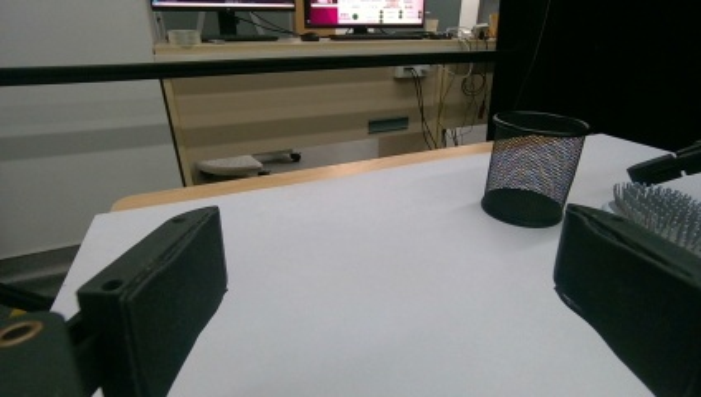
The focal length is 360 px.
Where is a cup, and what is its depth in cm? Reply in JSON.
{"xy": [539, 138], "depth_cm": 32.6}
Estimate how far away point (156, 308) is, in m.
0.064
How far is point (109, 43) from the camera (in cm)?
109.9
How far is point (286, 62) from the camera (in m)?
1.089
